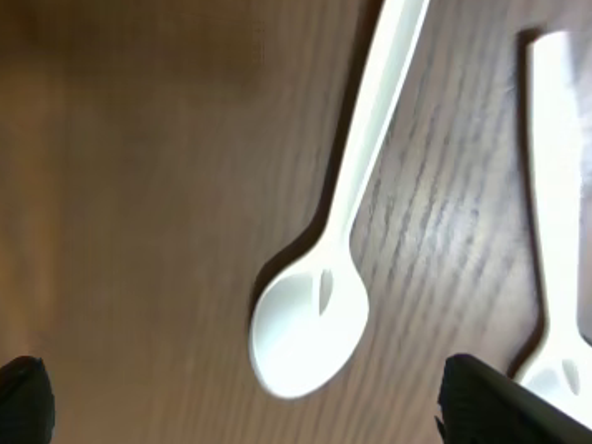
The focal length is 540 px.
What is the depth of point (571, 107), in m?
0.155
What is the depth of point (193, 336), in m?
0.190
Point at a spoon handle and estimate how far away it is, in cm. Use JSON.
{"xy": [404, 4], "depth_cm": 14.3}
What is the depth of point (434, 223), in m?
0.171
